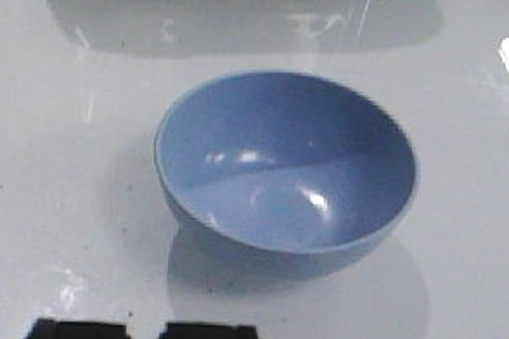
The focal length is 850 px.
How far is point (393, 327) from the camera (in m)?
0.43
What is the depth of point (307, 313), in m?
0.44
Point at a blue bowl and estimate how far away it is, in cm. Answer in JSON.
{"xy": [286, 170], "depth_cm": 49.6}
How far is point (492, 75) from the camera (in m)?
0.57
